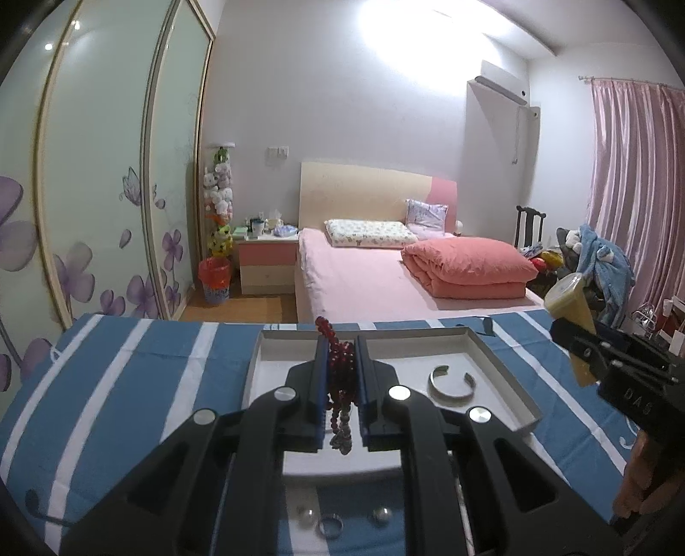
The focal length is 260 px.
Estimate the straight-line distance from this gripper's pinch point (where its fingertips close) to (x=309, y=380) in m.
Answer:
0.047

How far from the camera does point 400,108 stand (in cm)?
194.9

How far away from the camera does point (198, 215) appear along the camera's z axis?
6.233 feet

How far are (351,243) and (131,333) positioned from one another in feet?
5.199

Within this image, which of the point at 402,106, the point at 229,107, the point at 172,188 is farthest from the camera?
the point at 402,106

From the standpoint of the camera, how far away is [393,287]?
132.1cm

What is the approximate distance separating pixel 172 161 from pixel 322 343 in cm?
183.1

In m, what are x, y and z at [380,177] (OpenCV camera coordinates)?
(0.328, -0.862, 2.108)

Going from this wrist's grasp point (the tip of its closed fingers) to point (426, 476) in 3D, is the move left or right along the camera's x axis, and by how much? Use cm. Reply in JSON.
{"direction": "right", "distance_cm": 1.8}

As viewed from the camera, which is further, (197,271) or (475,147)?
(475,147)

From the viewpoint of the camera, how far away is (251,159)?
6.235ft

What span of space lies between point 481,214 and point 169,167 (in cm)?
286.5

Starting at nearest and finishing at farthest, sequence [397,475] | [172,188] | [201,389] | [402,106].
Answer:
[397,475], [201,389], [172,188], [402,106]

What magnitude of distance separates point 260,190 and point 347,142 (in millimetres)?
831

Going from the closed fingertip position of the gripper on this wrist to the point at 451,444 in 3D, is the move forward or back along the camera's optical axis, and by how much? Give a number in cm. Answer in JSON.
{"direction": "back", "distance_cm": 7.1}

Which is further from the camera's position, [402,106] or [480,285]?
[402,106]

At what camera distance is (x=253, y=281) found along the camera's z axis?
194.9 centimetres

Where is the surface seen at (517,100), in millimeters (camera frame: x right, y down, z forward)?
(1985, -2022, 1943)

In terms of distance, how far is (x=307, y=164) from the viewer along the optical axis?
6.462ft

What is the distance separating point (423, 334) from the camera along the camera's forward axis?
378 millimetres

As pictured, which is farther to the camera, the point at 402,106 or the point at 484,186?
the point at 484,186

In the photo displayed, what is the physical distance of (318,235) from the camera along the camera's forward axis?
2.016 m

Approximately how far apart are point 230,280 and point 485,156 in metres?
2.771

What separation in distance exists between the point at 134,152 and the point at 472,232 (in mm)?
2968

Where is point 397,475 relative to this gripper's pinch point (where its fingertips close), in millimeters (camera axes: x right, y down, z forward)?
(50, 141, 53)

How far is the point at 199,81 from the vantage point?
141.4 centimetres

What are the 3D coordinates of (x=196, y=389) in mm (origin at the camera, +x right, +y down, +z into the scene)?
(-176, 134, 262)
